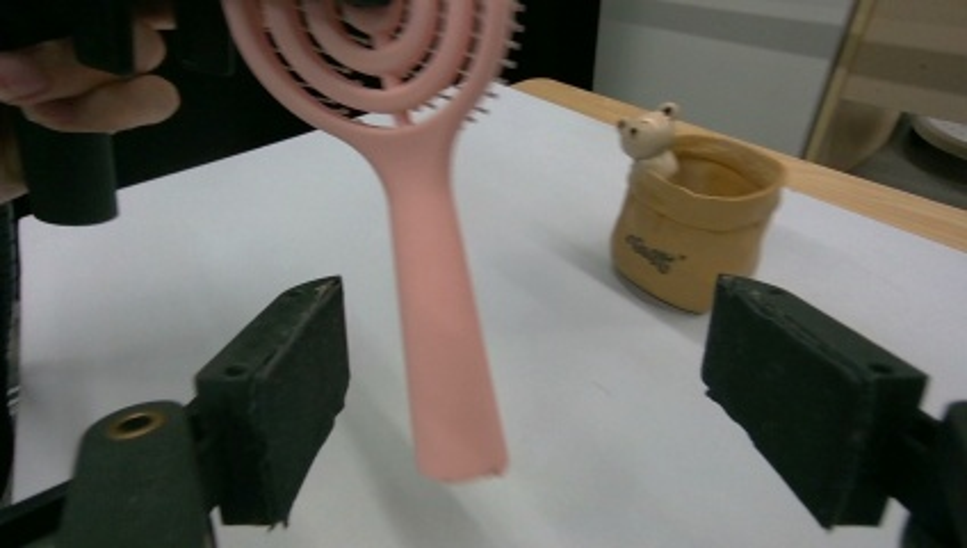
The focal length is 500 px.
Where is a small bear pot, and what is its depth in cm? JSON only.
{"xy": [692, 222], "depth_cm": 24.9}
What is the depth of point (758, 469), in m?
0.21
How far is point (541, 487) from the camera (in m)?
0.21
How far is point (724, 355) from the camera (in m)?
0.09
